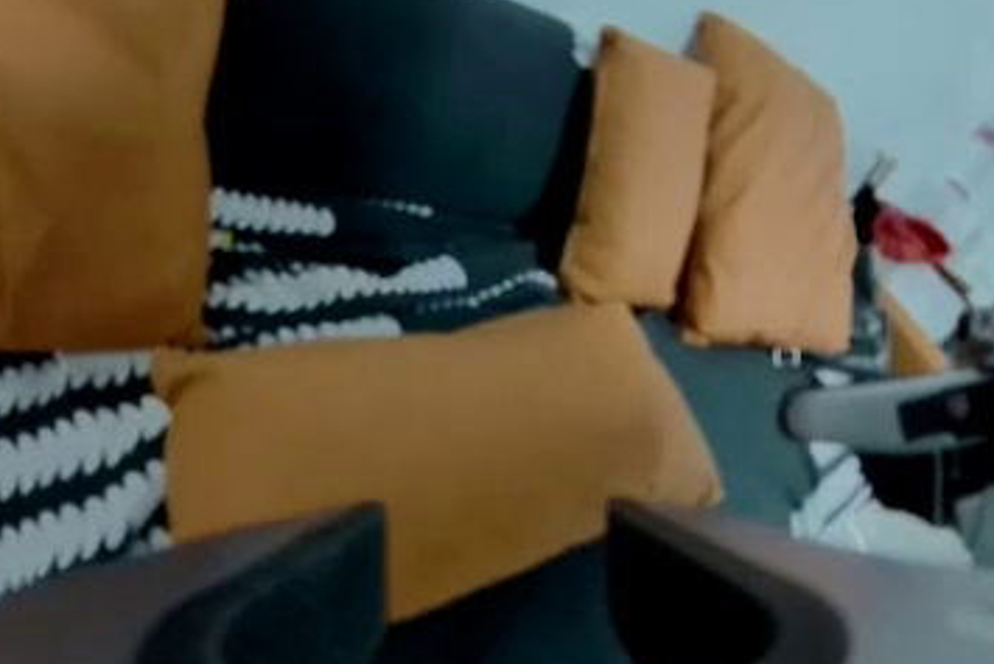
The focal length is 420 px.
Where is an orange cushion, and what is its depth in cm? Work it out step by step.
Position in the image: (491, 438)
Opposite edges: (426, 338), (456, 597)
Apparent span = √((456 - 426)² + (597 - 338)²) = 261 px
True span ≈ 14.4 cm
Distance = focal length · true span / apparent span = 420 · 14.4 / 261 = 23.2 cm
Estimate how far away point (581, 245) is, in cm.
50.3
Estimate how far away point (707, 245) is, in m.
0.544
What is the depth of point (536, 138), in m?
0.523
